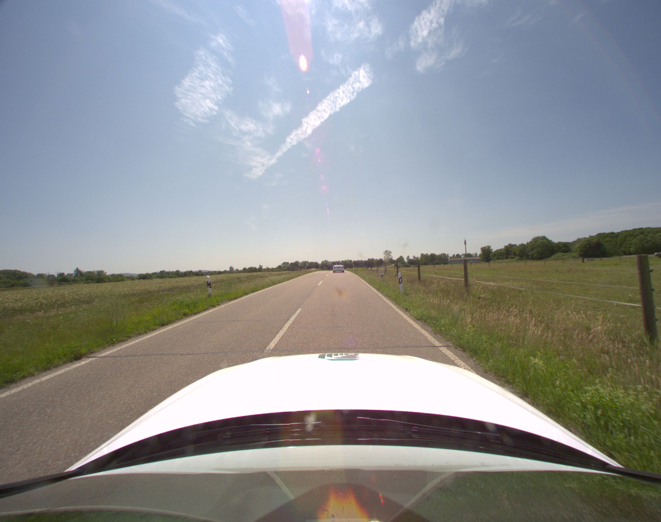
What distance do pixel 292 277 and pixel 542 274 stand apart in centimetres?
1975

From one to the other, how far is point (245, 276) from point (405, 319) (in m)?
28.7

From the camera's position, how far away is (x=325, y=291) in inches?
477

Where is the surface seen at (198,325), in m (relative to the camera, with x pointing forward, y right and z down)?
(6.26, -3.47, 1.65)

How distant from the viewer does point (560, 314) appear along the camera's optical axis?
4894 mm

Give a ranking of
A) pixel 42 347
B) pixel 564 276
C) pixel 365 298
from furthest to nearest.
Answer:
pixel 564 276 > pixel 365 298 > pixel 42 347

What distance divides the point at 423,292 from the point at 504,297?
100 inches

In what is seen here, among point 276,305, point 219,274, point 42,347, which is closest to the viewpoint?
point 42,347

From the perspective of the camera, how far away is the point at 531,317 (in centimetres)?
486

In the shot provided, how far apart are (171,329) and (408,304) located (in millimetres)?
6336

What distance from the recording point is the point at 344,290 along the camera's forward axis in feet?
40.4

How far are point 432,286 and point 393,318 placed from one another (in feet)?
18.5

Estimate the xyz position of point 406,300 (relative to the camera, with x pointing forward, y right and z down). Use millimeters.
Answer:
(7619, 2209, 1254)

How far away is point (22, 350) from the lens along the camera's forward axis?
164 inches

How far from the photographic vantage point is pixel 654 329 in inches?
168

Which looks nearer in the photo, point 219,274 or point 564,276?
point 564,276

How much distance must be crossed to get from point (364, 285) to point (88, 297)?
45.3ft

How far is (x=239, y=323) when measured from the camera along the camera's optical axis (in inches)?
242

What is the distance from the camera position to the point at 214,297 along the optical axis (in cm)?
983

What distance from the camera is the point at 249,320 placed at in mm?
6498

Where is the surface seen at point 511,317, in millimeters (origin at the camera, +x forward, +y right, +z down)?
(5288, 3778, 1217)

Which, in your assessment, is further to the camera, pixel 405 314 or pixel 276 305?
pixel 276 305

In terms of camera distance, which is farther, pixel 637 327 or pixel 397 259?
pixel 397 259
